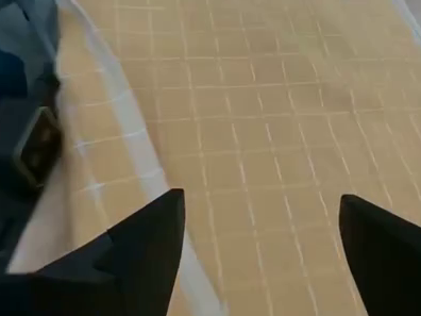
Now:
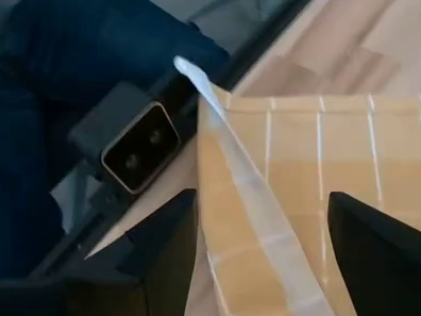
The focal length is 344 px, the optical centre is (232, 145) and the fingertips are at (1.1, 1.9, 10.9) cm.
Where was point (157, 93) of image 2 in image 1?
[37, 95]
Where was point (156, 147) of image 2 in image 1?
[48, 144]
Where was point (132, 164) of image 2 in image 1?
[35, 162]
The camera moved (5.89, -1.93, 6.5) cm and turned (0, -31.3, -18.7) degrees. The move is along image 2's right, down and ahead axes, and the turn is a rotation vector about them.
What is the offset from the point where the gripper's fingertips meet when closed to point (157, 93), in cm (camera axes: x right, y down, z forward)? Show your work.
Match in image 1: (37, 95)
Lens distortion: small
Corrected for the turn = (37, 95) rotated by (0, 31.3, 18.7) degrees = (262, 77)
Disparity in x = 262 - 157 = 105 px
Pixels from centre = 262 - 232 = 30 px
Depth = (focal length * move right - pixels from centre * move ahead) / disparity = (344 * 5.89 - 30 * 6.5) / 105 = (2026.16 - 195) / 105 = 1831.16 / 105 = 17.4 cm
Right of the camera = (x - centre x) * depth / focal length = (157 - 232) * 17.4 / 344 = -3.8 cm
Down from the camera = (y - centre y) * depth / focal length = (93 - 145) * 17.4 / 344 = -2.6 cm
From the fingertips = (right, down, depth) - fingertips = (-3.8, -2.6, 17.4) - (1.1, 1.9, 10.9) = (-4.9, -4.5, 6.5) cm
Between the fingers? no
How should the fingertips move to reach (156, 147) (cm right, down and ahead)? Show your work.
Match in image 1: (48, 144)
Lens distortion: small
Corrected for the turn = (48, 144) rotated by (0, 31.3, 18.7) degrees = (257, 121)
Disparity in x = 257 - 156 = 101 px
Pixels from centre = 257 - 232 = 25 px
Depth = (focal length * move right - pixels from centre * move ahead) / disparity = (344 * 5.89 - 25 * 6.5) / 101 = (2026.16 - 162.5) / 101 = 1863.66 / 101 = 18.5 cm
Right of the camera = (x - centre x) * depth / focal length = (156 - 232) * 18.5 / 344 = -4.1 cm
Down from the camera = (y - centre y) * depth / focal length = (147 - 145) * 18.5 / 344 = 0.1 cm
From the fingertips = (right, down, depth) - fingertips = (-4.1, 0.1, 18.5) - (1.1, 1.9, 10.9) = (-5.2, -1.8, 7.6) cm
Between the fingers? no
